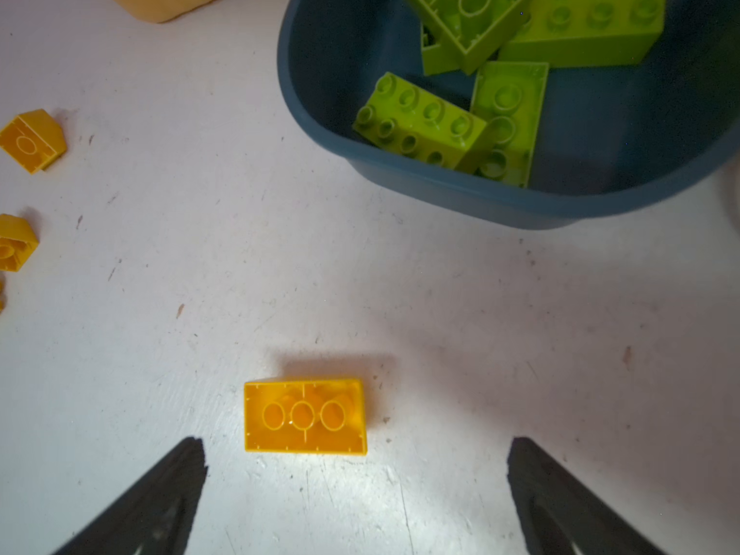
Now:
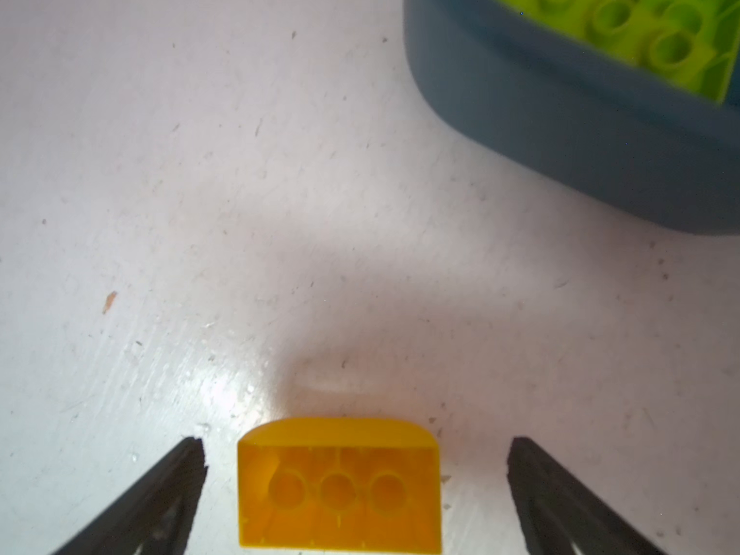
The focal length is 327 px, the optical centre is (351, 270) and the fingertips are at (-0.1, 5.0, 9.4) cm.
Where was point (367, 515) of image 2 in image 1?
[320, 429]
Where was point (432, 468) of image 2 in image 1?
[359, 398]
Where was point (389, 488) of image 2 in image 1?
[333, 411]
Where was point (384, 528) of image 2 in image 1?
[330, 437]
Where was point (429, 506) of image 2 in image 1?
[358, 422]
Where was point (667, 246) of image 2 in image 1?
[532, 240]
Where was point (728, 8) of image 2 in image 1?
[536, 84]
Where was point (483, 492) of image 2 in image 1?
[412, 429]
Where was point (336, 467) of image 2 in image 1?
[302, 399]
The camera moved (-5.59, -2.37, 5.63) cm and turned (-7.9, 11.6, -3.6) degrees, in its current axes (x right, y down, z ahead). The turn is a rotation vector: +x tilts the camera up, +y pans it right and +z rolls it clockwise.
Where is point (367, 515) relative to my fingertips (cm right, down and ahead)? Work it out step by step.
In image 1: (320, 429)
Lens distortion: small
Without the rotation = (320, 429) rotated by (7.9, -11.6, 3.6) degrees = (246, 378)
Parallax in y = 378 − 515 = -137 px
Pixels from centre = 378 − 270 = 108 px
Depth = (focal length × move down − pixels from centre × move ahead) / parallax = (327 × (-2.37) − 108 × 5.63) / (-137) = (-774.99 − 608.04) / (-137) = -1383.03 / (-137) = 10.1 cm
Right of the camera ≈ 0.5 cm
Down from the camera ≈ 7.1 cm
Offset = (right, down, depth) − fingertips = (0.5, 7.1, 10.1) − (-0.1, 5.0, 9.4) = (0.6, 2.1, 0.7) cm
Would closing now pinch that exact spot? no
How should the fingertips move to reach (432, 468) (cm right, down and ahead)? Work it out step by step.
In image 1: (359, 398)
Lens distortion: small
Without the rotation = (359, 398) rotated by (7.9, -11.6, 3.6) degrees = (287, 348)
Parallax in x = 287 − 432 = -145 px
Pixels from centre = 287 − 351 = -64 px
Depth = (focal length × move right − pixels from centre × move ahead) / parallax = (327 × (-5.59) − (-64) × 5.63) / (-145) = (-1827.93 − (-360.32)) / (-145) = -1467.61 / (-145) = 10.1 cm
Right of the camera ≈ 2.5 cm
Down from the camera ≈ 5.8 cm
Offset = (right, down, depth) − fingertips = (2.5, 5.8, 10.1) − (-0.1, 5.0, 9.4) = (2.6, 0.8, 0.7) cm
Would closing now pinch that exact spot? maybe
